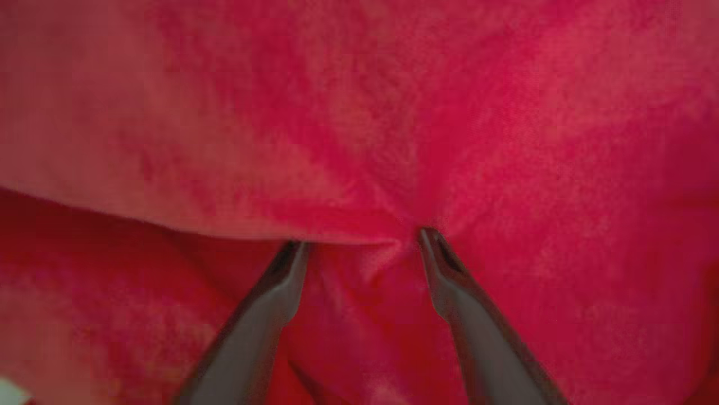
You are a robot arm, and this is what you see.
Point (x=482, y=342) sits 0.064 m from the camera.
